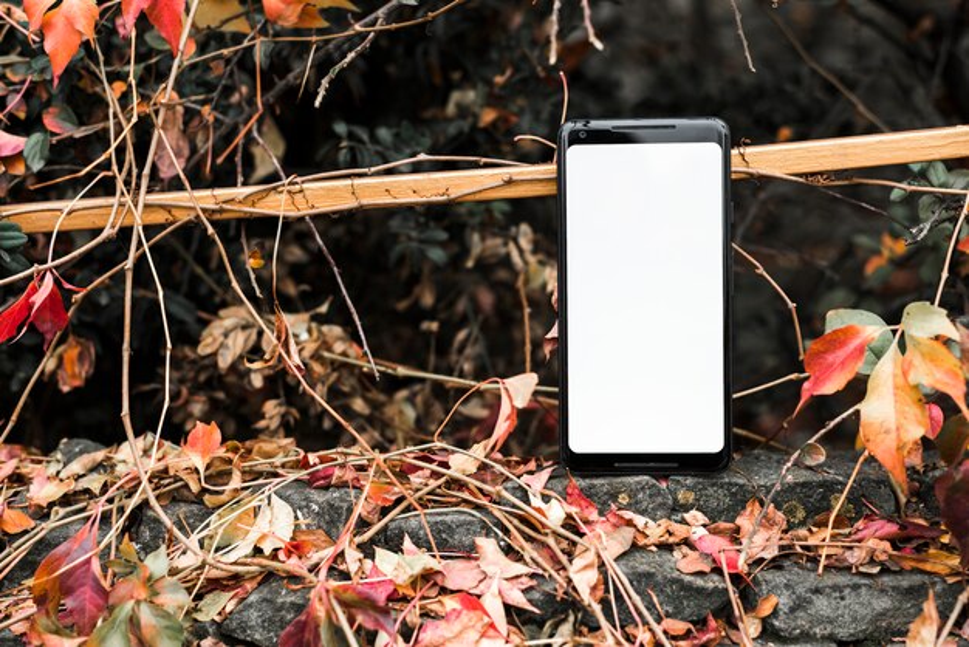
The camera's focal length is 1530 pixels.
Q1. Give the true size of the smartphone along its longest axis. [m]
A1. Roughly 0.160 m

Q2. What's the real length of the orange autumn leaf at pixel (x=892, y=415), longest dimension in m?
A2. Roughly 0.058 m

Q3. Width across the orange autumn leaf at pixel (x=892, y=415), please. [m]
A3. Roughly 0.027 m

